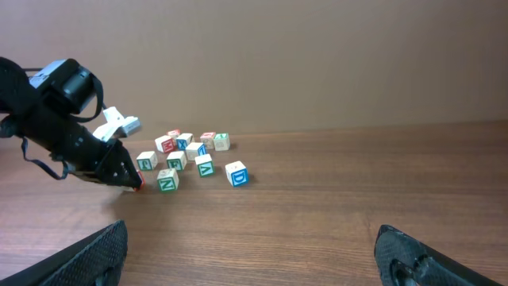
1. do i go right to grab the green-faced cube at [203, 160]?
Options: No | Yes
No
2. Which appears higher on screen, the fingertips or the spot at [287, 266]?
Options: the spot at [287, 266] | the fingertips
the fingertips
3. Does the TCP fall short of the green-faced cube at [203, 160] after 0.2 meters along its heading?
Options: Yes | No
Yes
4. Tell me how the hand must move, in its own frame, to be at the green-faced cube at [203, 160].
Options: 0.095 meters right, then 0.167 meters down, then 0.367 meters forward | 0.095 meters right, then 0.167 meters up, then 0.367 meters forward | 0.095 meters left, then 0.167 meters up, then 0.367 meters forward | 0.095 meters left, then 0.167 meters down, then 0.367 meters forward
0.095 meters left, then 0.167 meters down, then 0.367 meters forward
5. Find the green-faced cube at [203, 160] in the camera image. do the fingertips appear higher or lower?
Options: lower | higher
lower
